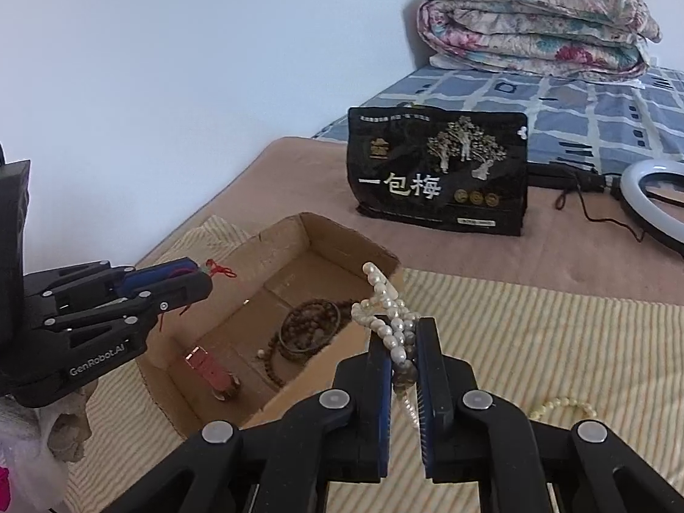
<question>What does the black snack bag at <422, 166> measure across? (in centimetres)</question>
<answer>Approximately 15.2 cm.</answer>
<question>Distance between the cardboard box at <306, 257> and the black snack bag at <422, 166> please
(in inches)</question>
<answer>Approximately 7.3 in.</answer>
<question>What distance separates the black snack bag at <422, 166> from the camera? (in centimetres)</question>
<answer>Approximately 47.2 cm.</answer>
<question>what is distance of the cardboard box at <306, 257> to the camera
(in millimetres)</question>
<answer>Approximately 461 mm.</answer>
